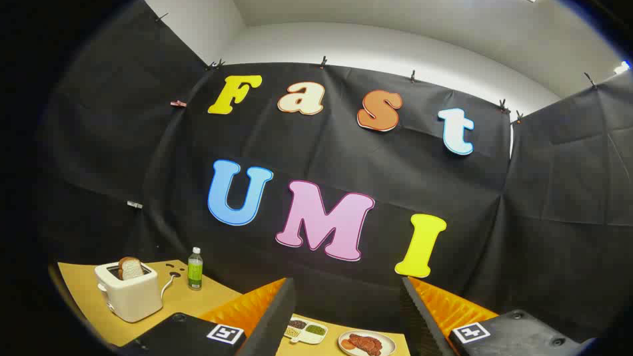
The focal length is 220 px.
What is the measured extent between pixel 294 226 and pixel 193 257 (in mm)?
456

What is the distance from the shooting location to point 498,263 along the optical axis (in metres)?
0.627

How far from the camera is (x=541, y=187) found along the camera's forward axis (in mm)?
546

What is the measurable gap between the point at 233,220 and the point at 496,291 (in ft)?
4.059

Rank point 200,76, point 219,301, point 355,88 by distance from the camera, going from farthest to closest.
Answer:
point 200,76
point 355,88
point 219,301

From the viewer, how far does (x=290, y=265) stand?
82.5 cm

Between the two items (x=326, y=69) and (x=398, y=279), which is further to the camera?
(x=326, y=69)

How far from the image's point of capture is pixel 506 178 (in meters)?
0.754

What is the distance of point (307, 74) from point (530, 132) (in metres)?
1.237

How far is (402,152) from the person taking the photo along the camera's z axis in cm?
87.5

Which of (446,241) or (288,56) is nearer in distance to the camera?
(446,241)

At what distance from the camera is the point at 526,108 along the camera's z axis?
0.887 metres

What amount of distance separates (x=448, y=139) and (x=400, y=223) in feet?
1.619

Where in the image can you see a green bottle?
(194, 269)

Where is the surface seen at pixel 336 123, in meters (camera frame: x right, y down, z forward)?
(0.083, -0.286, 0.966)

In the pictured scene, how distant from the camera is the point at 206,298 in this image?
2.166ft

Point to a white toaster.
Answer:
(127, 290)

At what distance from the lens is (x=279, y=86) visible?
3.601ft

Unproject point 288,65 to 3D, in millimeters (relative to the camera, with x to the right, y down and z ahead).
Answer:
(-193, -768, 1139)
